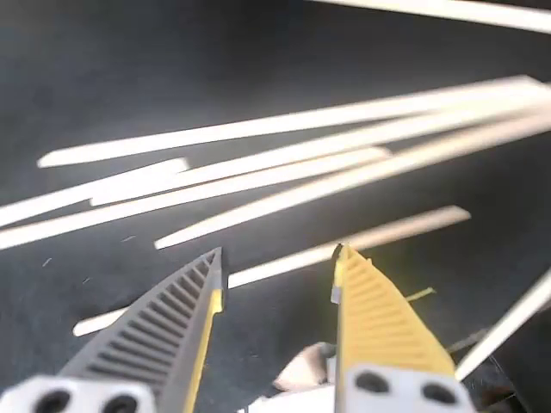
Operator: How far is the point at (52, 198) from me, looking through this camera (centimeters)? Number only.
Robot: 19.3
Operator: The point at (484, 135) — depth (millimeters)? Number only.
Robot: 179
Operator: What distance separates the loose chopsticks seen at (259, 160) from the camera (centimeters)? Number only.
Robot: 18.4
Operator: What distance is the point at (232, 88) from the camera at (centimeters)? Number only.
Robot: 17.3
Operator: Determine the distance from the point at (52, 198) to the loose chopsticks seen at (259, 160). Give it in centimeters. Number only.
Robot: 10.4
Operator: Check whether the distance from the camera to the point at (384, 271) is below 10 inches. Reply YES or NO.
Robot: YES
